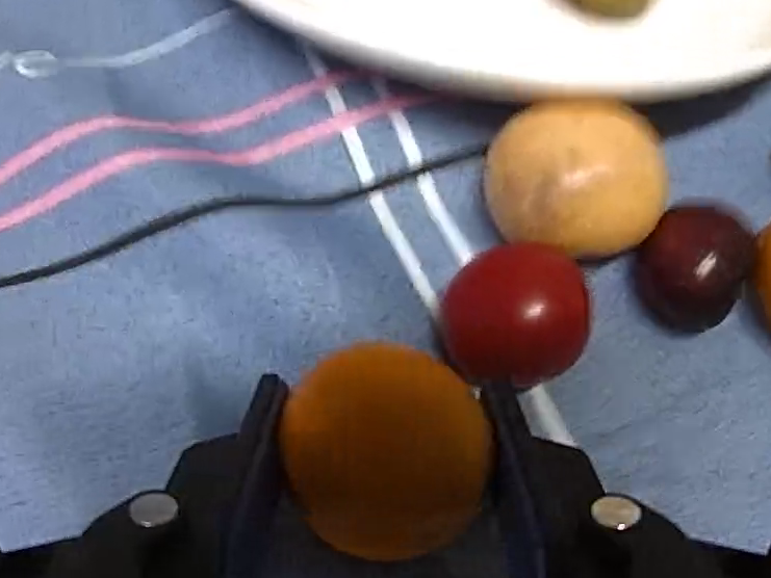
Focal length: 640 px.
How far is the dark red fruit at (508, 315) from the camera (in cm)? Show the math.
Actual span ≈ 3.1 cm
Endpoints: (441, 315), (590, 315)
Apparent span = 590 - 441 = 149 px
Distance from the camera = focal length × actual span / apparent span = 640 × 3.1 / 149 = 13.3 cm
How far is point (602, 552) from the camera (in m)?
0.07
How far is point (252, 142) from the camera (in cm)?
17.0
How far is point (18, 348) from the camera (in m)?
0.14
